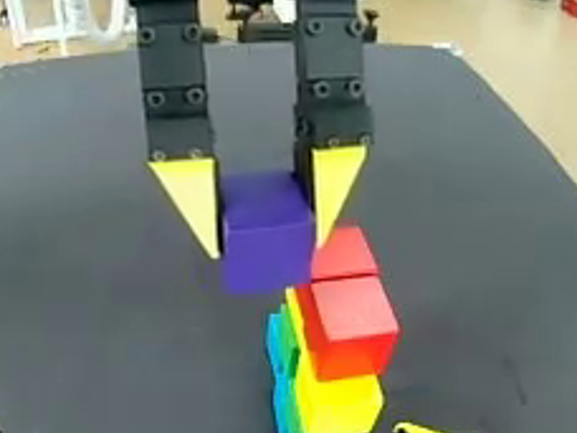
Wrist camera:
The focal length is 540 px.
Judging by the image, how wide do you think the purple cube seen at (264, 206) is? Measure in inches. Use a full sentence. Edge to edge, the purple cube seen at (264, 206) spans 1.2 inches.
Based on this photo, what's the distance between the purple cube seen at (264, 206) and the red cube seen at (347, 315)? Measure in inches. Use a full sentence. The vector from the purple cube seen at (264, 206) to the red cube seen at (347, 315) has a length of 2.3 inches.
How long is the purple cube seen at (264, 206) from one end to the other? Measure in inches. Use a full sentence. The actual length of the purple cube seen at (264, 206) is close to 1.7 inches.
